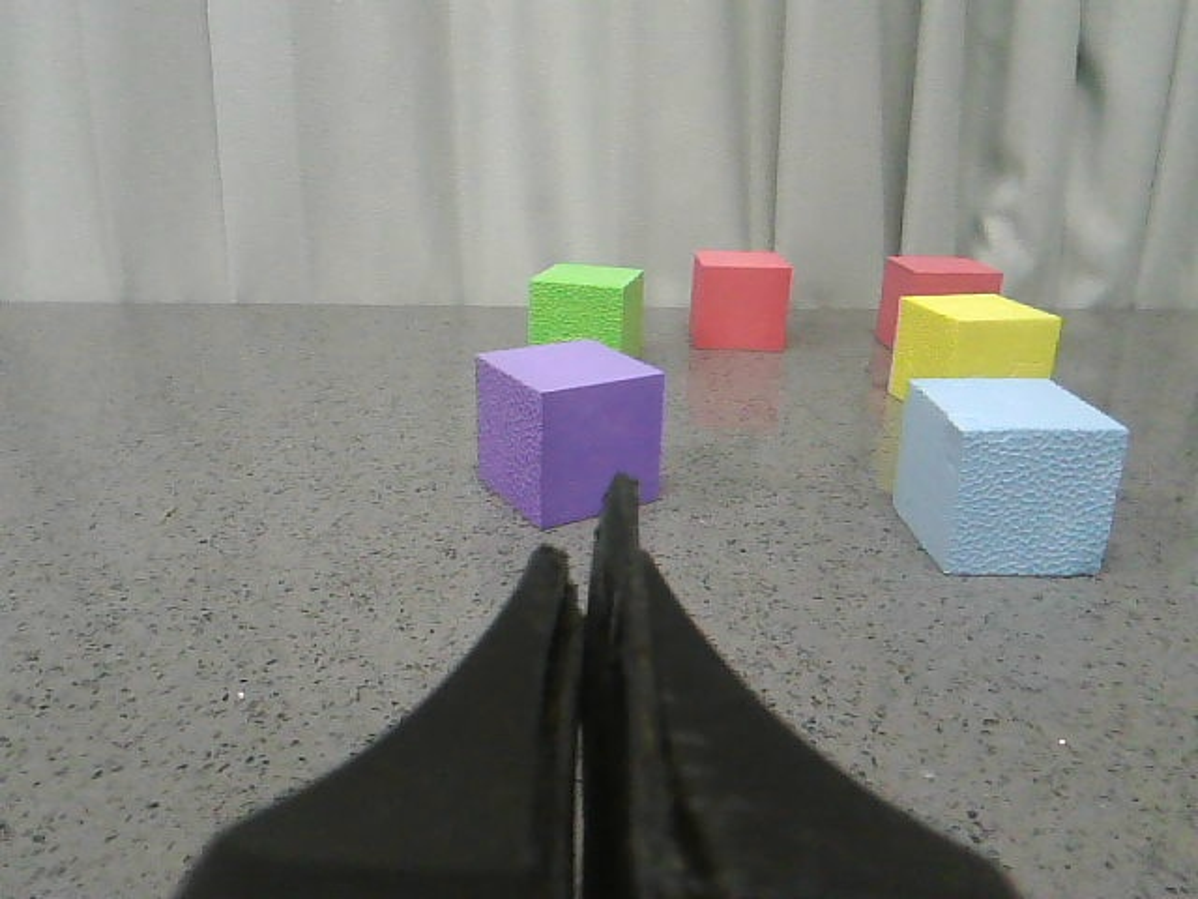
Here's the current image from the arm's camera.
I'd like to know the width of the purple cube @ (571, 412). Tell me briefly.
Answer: About 0.081 m across.
